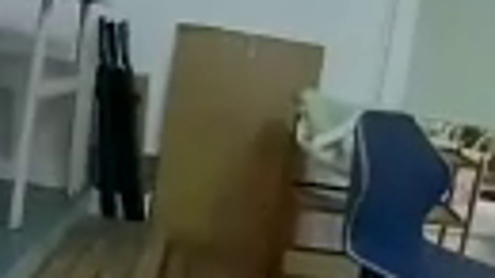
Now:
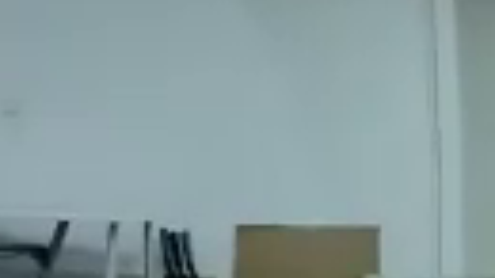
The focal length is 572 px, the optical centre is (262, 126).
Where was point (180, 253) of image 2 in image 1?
[116, 44]
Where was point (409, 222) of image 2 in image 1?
[356, 42]
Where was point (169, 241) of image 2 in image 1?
[106, 30]
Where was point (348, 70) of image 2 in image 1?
out of view
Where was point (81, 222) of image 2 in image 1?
out of view
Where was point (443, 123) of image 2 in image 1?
out of view
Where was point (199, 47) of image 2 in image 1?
out of view
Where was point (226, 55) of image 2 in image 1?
out of view
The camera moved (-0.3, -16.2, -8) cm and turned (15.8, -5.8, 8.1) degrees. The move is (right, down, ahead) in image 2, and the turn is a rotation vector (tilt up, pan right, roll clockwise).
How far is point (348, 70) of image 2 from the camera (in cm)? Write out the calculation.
In image 1: out of view, so can't triangulate
Depth by eye ≈ 247.7 cm
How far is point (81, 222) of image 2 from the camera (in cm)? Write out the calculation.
In image 1: out of view, so can't triangulate
Depth by eye ≈ 232.8 cm
